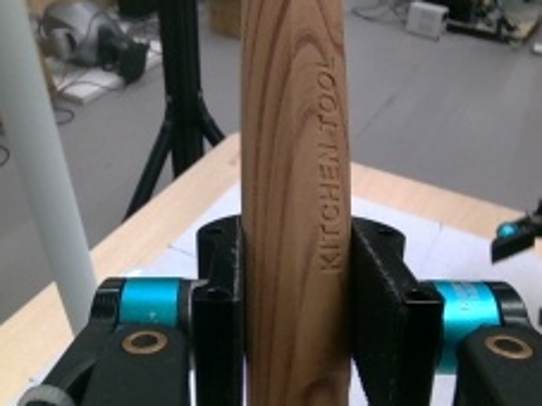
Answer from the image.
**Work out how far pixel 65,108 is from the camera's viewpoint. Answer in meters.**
It's roughly 2.193 m from the lens.

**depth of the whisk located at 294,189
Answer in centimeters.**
Close to 8.2 cm.

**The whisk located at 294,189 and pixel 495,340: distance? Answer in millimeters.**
Just about 36 mm.

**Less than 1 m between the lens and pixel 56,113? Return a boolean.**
False

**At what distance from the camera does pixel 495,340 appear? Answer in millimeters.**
About 70 mm.

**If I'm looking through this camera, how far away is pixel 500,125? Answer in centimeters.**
225.0 cm, roughly.

